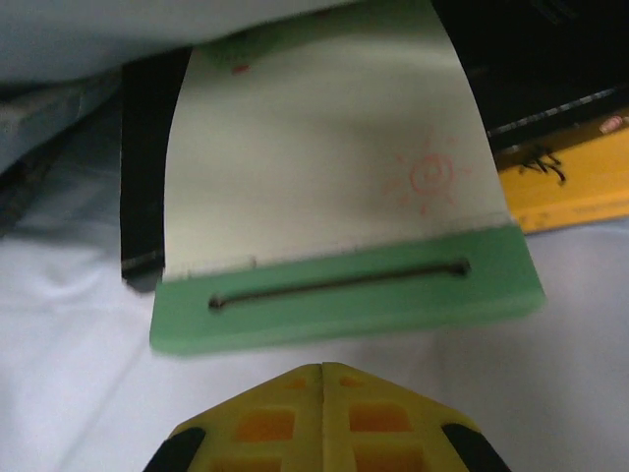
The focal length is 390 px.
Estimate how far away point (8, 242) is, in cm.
17.8
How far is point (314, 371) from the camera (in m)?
0.085
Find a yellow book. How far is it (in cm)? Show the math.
Location: (573, 186)
Opposite edges: (563, 150), (585, 221)
Size in the image = √((585 − 563)² + (221 − 150)²) = 74 px
Actual size ≈ 2.4 cm
Distance = focal length × actual size / size in the image = 390 × 2.4 / 74 = 12.6 cm
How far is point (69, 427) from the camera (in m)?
0.138
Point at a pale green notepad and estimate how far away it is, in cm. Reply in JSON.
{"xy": [344, 92], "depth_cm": 12.1}
